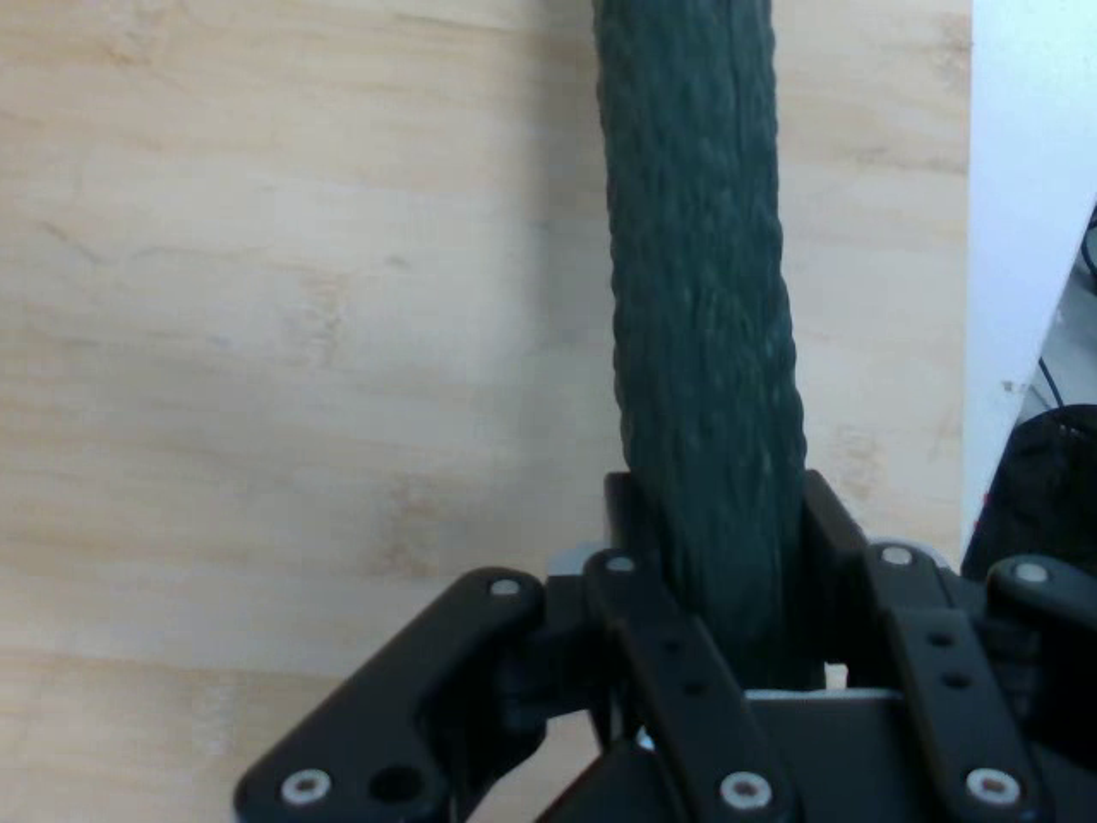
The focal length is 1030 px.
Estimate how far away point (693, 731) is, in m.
0.103
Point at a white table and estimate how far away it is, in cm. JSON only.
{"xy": [1027, 172], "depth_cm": 28.8}
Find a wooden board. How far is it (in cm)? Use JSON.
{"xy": [292, 342], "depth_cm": 25.4}
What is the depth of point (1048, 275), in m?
0.284
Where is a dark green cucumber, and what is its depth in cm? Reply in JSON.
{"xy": [693, 311], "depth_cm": 17.1}
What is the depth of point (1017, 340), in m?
0.279
